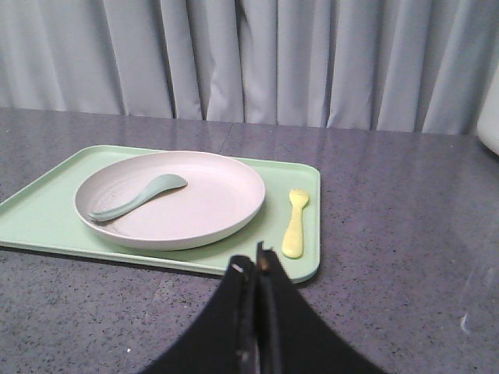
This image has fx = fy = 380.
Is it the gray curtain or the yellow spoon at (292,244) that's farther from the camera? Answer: the gray curtain
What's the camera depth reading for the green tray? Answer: 0.461 m
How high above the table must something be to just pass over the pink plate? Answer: 0.034 m
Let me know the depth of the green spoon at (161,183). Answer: 0.506 m
